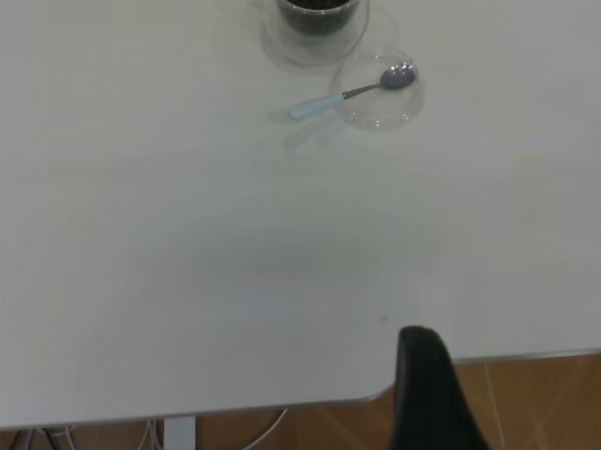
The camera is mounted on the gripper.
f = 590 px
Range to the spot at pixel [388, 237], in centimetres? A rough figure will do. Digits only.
52

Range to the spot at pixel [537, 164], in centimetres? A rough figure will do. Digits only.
55

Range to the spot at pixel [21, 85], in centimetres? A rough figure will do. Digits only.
58

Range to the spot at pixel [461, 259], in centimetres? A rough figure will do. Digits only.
51

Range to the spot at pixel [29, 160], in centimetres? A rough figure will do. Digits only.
54

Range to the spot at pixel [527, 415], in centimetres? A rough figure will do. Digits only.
123

